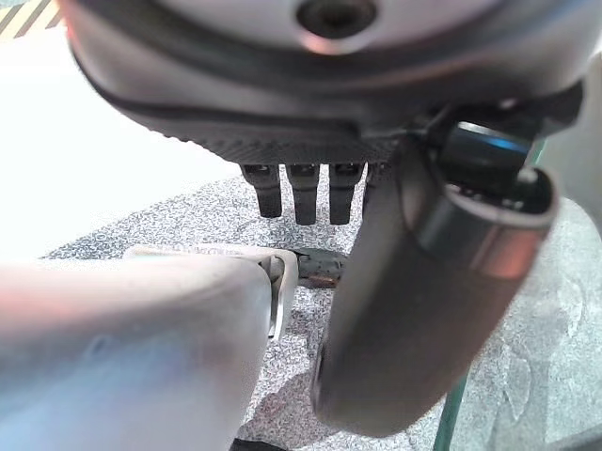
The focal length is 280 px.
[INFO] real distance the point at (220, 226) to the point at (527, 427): 62.6 cm
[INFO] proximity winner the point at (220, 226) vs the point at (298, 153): the point at (298, 153)
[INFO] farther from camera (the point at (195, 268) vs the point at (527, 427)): the point at (527, 427)
